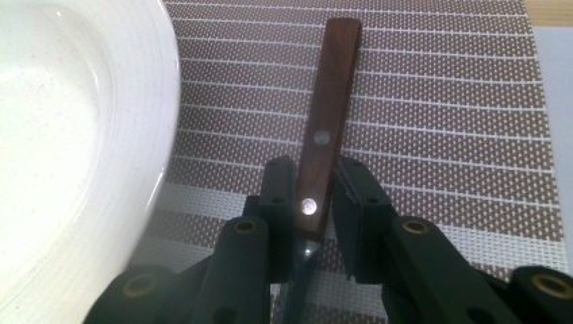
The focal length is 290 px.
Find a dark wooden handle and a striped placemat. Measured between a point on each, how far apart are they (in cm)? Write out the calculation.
Dark wooden handle: at (341, 42), depth ≈ 12.6 cm
Striped placemat: at (446, 134), depth ≈ 11.5 cm
Gap in the image plane ≈ 5.6 cm
Depth gap = 12.6 - 11.5 = 1.1 cm
Straight-line distance = √(gap in the image plane² + depth gap²) = √(5.6² + 1.1²) = 5.7 cm
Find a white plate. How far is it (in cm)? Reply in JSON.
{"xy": [89, 64], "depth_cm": 12.9}
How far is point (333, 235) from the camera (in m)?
0.10
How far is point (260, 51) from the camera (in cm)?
14.1
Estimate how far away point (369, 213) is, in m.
0.07
